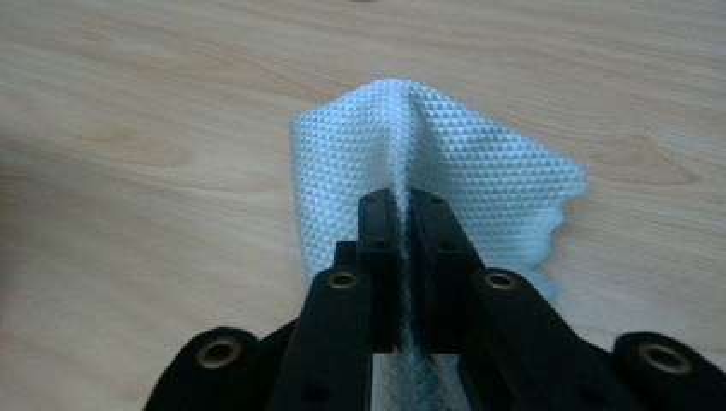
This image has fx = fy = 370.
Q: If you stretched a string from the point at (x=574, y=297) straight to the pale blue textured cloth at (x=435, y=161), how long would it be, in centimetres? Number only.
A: 6.9
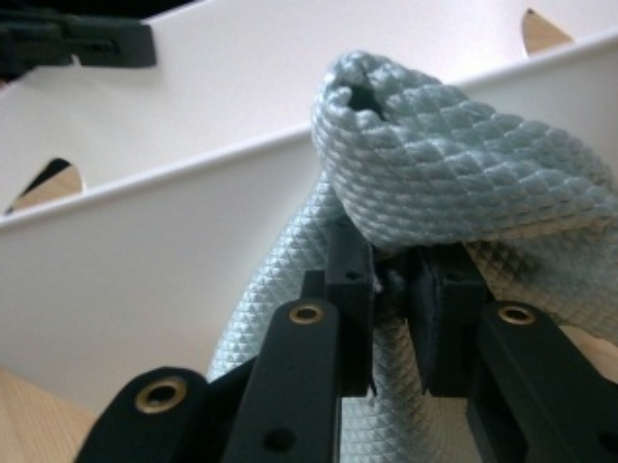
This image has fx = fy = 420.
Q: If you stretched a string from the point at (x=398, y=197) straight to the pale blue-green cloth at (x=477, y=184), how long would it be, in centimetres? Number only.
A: 1.5
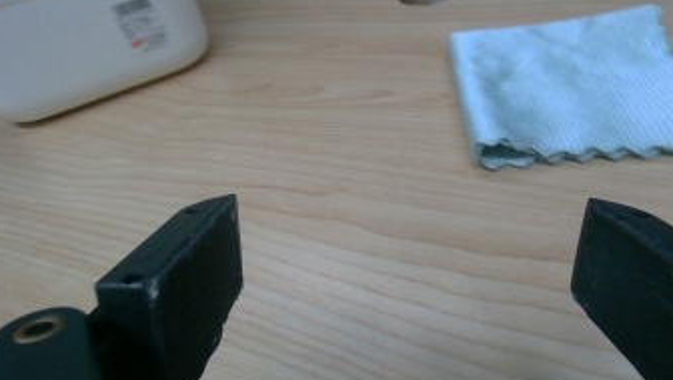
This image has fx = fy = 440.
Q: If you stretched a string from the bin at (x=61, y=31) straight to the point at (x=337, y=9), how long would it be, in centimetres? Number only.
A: 21.8
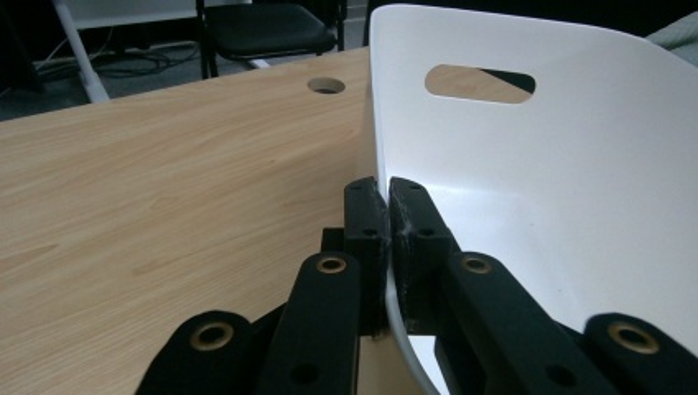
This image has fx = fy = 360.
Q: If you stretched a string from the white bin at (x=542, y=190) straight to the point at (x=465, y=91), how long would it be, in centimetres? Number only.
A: 24.3
